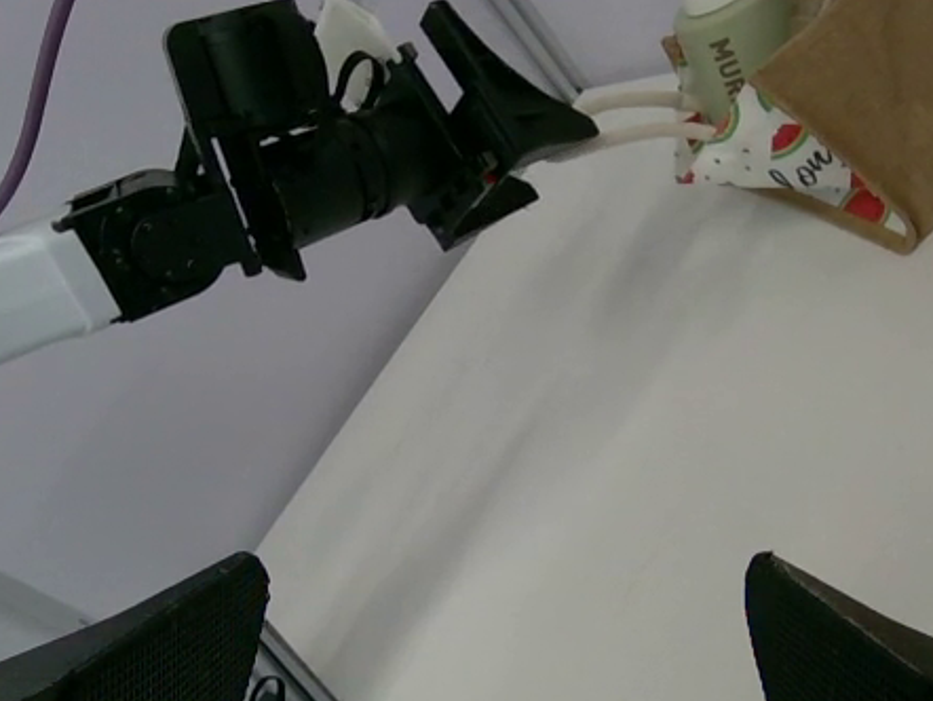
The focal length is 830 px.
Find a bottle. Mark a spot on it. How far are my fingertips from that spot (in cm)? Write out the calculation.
Where the fingertips would meet: at (507, 556), depth ≈ 14.9 cm
Bottle: at (731, 26), depth ≈ 50.4 cm
Forward = object depth - fingertip depth = 50.4 - 14.9 = 35.5 cm
Right of the fingertips ≈ 13.5 cm
Down from the fingertips ≈ -28.5 cm
Straight-line distance = √(forward² + right² + down²) = √(35.5² + 13.5² + (-28.5)²) = 47.5 cm
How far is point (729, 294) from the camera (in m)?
0.624
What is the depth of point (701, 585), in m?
0.498
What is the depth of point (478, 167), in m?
0.474
